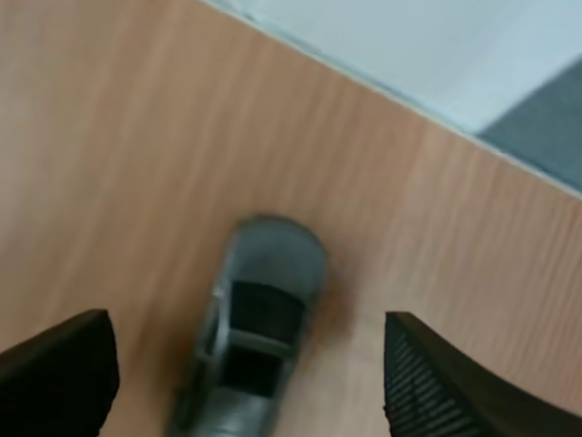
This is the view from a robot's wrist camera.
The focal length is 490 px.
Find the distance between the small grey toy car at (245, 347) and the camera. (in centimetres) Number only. 11.5
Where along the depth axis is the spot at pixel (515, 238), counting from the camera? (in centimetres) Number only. 15.0
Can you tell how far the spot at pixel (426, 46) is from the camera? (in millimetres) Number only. 124
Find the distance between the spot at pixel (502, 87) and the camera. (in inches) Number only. 5.0
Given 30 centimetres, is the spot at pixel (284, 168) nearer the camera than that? yes
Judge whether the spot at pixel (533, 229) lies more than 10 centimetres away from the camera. yes
